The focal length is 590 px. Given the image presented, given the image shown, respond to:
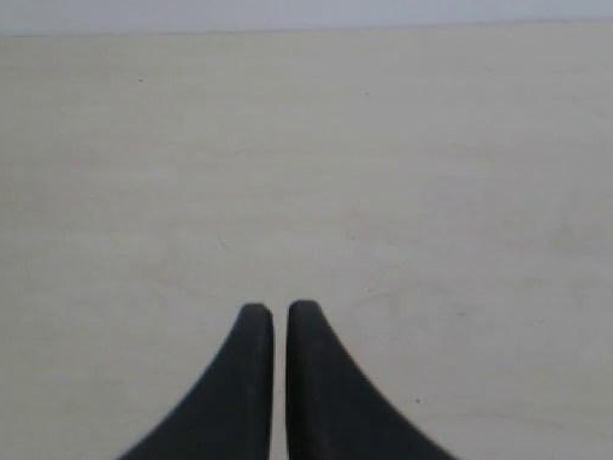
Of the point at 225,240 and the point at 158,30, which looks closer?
the point at 225,240

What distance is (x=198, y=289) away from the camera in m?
0.368

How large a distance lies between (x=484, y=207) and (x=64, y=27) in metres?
0.538

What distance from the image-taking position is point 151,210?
43.0 cm

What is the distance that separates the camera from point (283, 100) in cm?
53.9

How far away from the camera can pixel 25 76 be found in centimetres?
61.4

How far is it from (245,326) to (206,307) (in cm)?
25.7

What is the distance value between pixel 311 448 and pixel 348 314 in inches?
10.83

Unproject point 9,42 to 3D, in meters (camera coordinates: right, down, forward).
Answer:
(-0.355, -0.223, 0.685)

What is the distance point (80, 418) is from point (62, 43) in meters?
0.510

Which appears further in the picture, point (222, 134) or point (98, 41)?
point (98, 41)

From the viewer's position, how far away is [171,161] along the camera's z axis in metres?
0.476

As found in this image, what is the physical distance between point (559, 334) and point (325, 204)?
169 mm

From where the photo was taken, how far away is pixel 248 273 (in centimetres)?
37.5

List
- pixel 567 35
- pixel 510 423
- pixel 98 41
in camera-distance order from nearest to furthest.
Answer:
pixel 510 423
pixel 567 35
pixel 98 41

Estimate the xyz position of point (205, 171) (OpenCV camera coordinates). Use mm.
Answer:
(-80, -46, 463)

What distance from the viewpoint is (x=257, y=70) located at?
0.589 m

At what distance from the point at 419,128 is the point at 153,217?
0.739ft

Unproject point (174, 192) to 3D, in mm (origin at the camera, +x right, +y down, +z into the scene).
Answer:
(-100, -29, 445)

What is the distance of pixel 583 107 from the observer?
0.494 meters

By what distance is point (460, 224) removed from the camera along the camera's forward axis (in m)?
0.398

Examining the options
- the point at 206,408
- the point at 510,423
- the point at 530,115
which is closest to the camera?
the point at 206,408

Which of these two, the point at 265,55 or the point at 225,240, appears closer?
the point at 225,240
